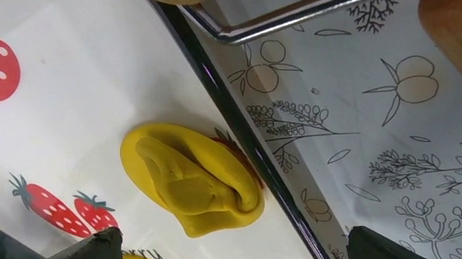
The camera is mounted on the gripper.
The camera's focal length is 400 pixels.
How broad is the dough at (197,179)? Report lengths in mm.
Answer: 35 mm
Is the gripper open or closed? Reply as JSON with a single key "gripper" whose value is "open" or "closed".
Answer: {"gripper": "open"}
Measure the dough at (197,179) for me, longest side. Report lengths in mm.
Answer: 59 mm
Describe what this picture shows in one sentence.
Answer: A yellow, dough-like lump lies on a white surface printed with strawberries, next to a dark, shiny edge and a panel decorated with line drawings of plants and fruit, with a metal handle at the top and two dark gripper tips at the bottom.
